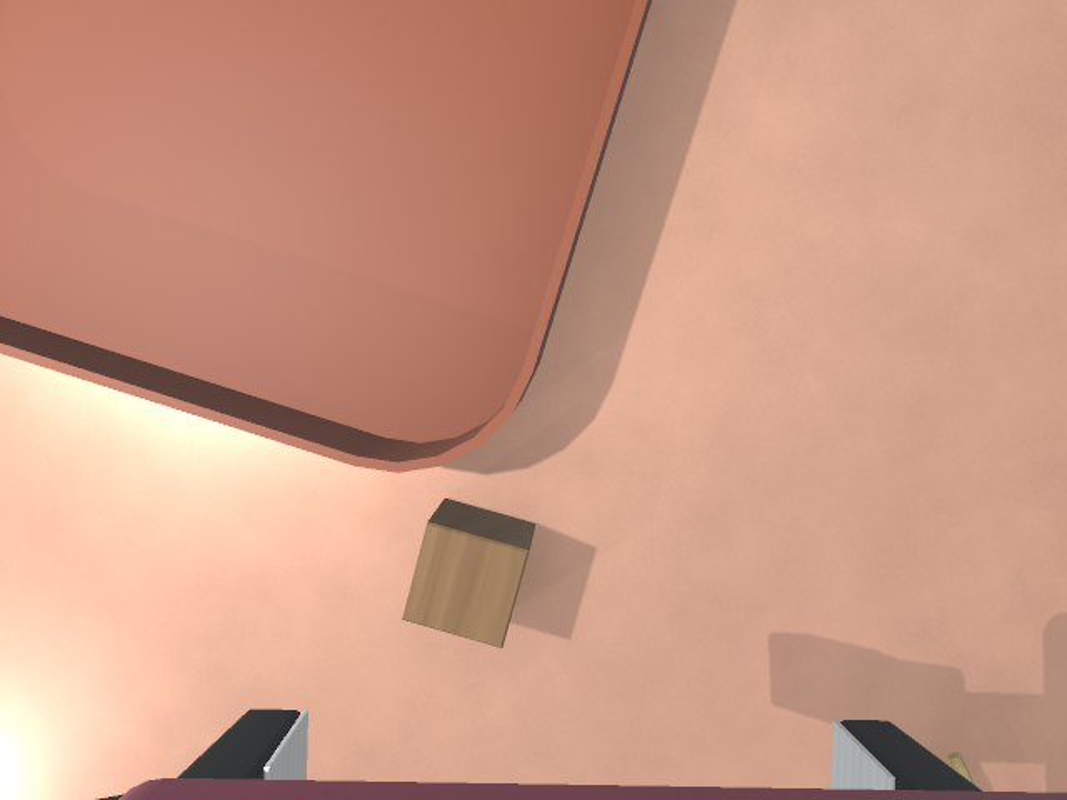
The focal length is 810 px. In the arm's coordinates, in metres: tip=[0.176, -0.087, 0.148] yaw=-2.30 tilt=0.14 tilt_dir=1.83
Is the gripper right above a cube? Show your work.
Cube: at (469, 572)
Spot straight below the gripper: (578, 522)
Error right in the picture ≈ -0.033 m
Error up in the picture ≈ -0.008 m
Picture right, in the arm's axes = (cos(yaw), sin(yaw)) = (cos(-2.30), sin(-2.30)) = (-0.666, -0.746)
Picture up, in the arm's axes = (-sin(yaw), cos(yaw)) = (0.746, -0.666)
Move = error right × picture right + error up × picture up = -0.033 × (-0.666, -0.746) + (-0.008) × (0.746, -0.666) = (0.016, 0.030) m
Goal = tip + move = (0.176, -0.087) + (0.016, 0.030) = (0.192, -0.057) m
Distance to move = √(0.016² + 0.030²) = 0.034 m
Lined up (within 0.02 m)? 0.034 ≥ 0.02, so no
